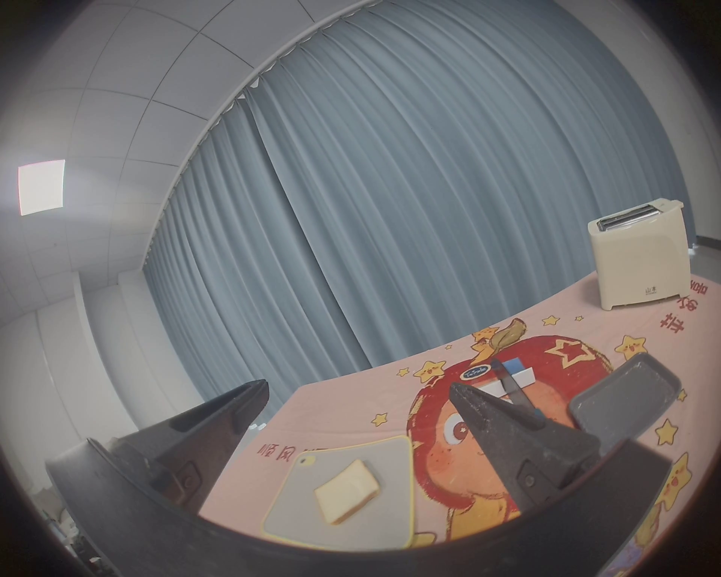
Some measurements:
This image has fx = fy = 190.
[INFO] the spot at pixel column 302, row 413 distance from lens: 20.2 inches
[INFO] the spot at pixel column 465, row 362 camera range: 15.4 inches
[INFO] the spot at pixel column 277, row 236 range from camera: 45.6 inches
[INFO] the spot at pixel column 311, row 183 distance to camera: 40.7 inches
[INFO] estimated 3D distance, the spot at pixel column 282, row 183 to the spot at pixel column 277, row 236: 12.9 inches
[INFO] point-to-point distance the spot at pixel column 311, row 183–the spot at pixel column 465, row 362: 44.7 inches
[INFO] depth reading for the spot at pixel column 282, row 183: 41.2 inches
[INFO] the spot at pixel column 353, row 259 distance from viewpoint: 41.0 inches
